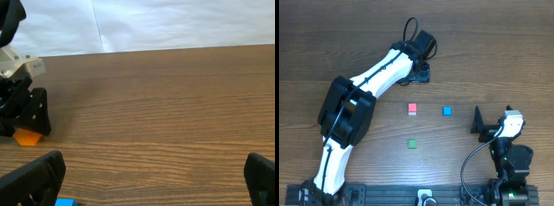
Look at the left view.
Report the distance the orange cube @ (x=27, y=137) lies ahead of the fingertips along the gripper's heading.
Close to 17.1 cm.
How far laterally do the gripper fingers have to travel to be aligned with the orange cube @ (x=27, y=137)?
Just about 21.4 cm to the left.
